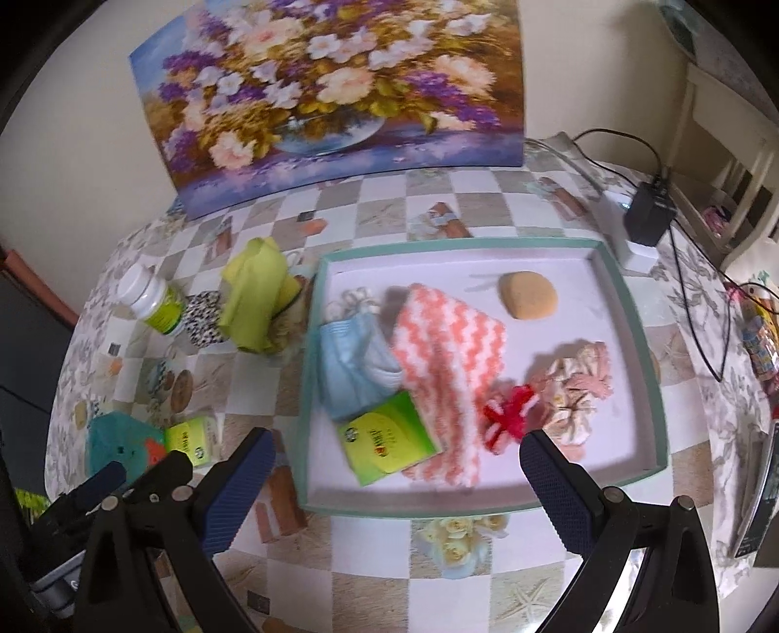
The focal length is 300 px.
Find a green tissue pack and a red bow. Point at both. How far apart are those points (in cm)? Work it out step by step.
Green tissue pack: at (384, 442), depth ≈ 19.4 cm
Red bow: at (509, 419), depth ≈ 19.6 cm
Difference in the image plane ≈ 8.8 cm
Depth difference = 19.6 - 19.4 = 0.2 cm
Distance = √(difference in the image plane² + depth difference²) = √(8.8² + 0.2²) = 8.8 cm
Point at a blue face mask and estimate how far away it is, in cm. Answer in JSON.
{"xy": [351, 361], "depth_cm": 23.0}
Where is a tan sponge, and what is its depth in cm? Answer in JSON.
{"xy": [528, 295], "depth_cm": 24.3}
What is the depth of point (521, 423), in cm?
19.4
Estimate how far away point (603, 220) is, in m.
0.296
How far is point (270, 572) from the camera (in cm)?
18.5
